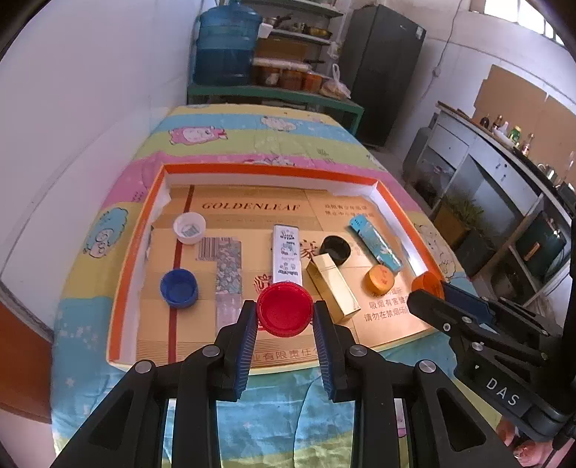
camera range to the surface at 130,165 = 29.8cm
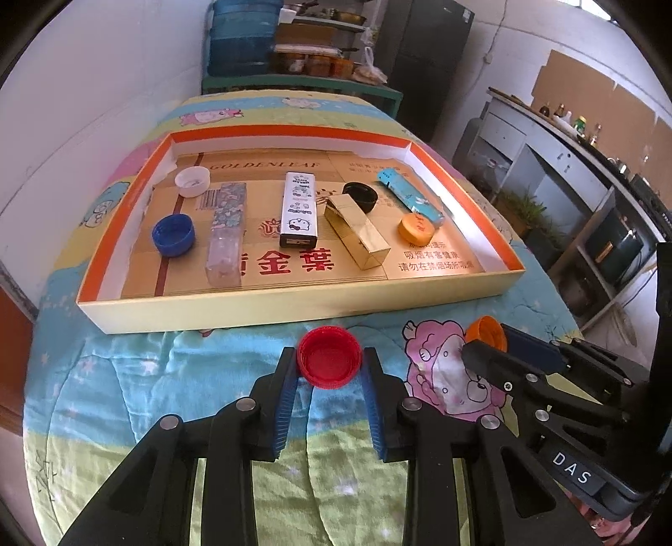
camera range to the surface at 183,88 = 44.7cm
